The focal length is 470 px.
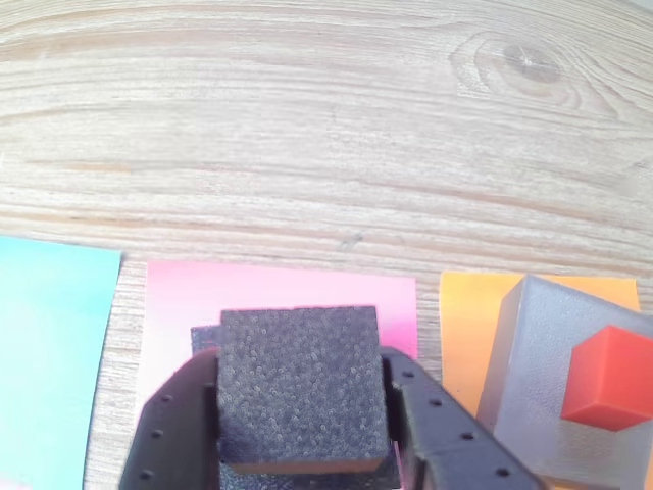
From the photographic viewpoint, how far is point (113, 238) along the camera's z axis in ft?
0.70

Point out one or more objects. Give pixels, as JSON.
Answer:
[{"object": "grey block", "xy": [535, 358]}, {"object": "black block", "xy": [298, 384]}, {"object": "pink paper", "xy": [277, 296]}]

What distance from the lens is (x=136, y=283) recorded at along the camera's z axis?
0.669 feet

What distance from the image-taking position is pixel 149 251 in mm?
211

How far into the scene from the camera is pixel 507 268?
0.694 feet

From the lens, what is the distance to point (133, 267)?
8.15 inches
